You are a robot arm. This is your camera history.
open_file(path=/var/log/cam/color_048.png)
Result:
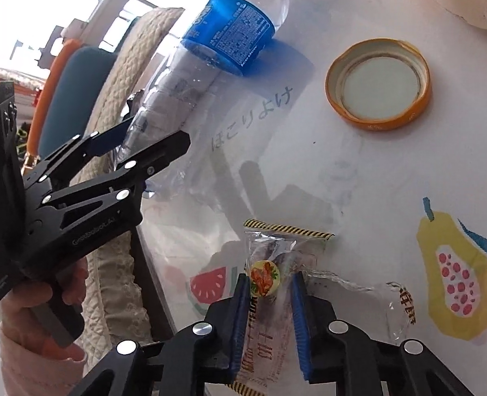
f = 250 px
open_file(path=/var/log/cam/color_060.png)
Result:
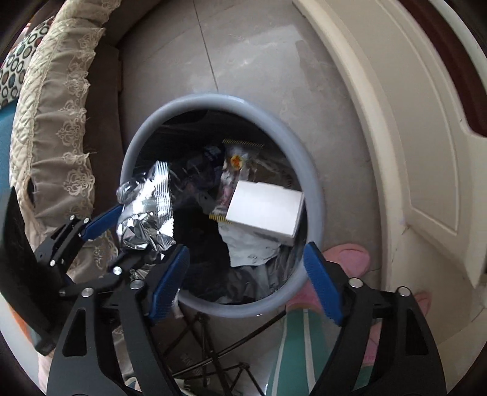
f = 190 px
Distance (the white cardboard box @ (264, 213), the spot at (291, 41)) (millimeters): 402
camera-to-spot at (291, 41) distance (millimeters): 299
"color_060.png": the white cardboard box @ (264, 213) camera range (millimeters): 158
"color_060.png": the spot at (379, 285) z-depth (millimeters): 335
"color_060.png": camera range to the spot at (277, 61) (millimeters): 323
